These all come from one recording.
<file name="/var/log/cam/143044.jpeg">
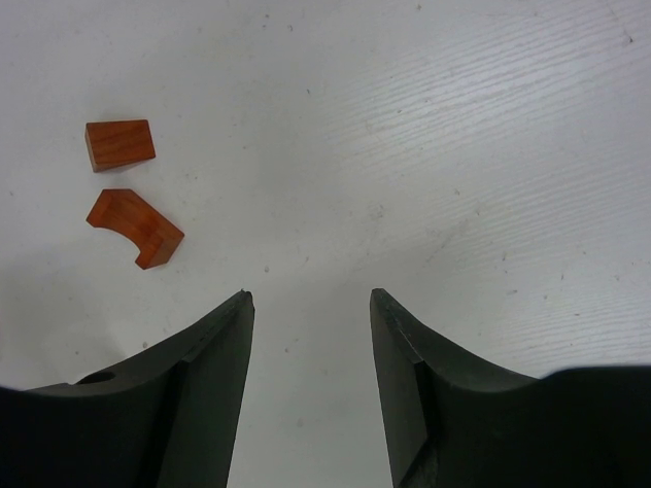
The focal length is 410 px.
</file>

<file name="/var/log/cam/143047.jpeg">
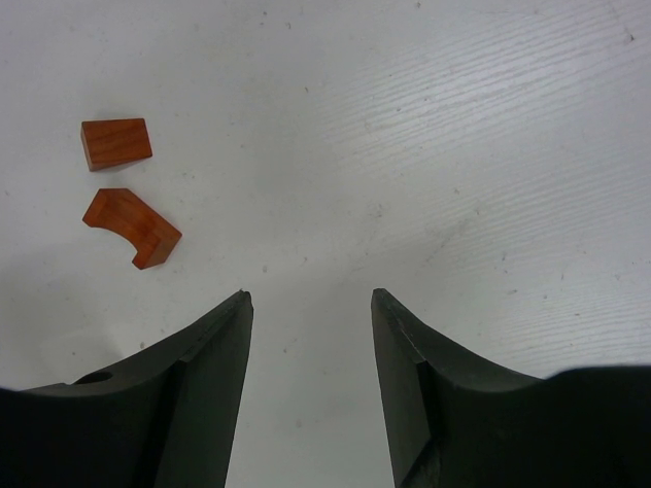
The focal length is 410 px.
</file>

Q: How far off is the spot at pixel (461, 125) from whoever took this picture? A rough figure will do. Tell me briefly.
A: Estimated at 259 mm.
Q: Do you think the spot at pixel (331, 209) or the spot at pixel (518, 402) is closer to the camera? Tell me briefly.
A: I'd say the spot at pixel (518, 402).
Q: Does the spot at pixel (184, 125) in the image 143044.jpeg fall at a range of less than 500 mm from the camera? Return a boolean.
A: True
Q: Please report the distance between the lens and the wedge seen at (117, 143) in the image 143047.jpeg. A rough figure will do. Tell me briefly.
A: Approximately 295 mm.
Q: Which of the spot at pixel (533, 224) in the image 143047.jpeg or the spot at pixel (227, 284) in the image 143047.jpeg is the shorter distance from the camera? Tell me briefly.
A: Closer: the spot at pixel (533, 224) in the image 143047.jpeg
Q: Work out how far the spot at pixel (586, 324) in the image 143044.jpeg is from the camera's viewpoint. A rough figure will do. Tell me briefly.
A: It's roughly 263 mm from the lens.
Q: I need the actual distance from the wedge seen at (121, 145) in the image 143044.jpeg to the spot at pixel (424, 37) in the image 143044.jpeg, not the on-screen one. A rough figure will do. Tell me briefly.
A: Estimated: 225 mm.
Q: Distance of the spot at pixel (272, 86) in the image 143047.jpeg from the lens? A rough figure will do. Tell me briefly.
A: The depth is 280 mm.
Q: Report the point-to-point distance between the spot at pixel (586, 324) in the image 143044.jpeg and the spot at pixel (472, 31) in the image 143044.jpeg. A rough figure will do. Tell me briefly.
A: Roughly 202 mm.
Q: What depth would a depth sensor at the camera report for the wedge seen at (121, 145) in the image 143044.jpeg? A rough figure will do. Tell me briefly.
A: 297 mm from the camera.
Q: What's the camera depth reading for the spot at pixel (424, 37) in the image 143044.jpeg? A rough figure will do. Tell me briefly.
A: 258 mm from the camera.
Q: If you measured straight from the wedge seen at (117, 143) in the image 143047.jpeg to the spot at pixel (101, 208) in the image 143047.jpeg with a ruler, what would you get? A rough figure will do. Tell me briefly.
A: Around 49 mm.
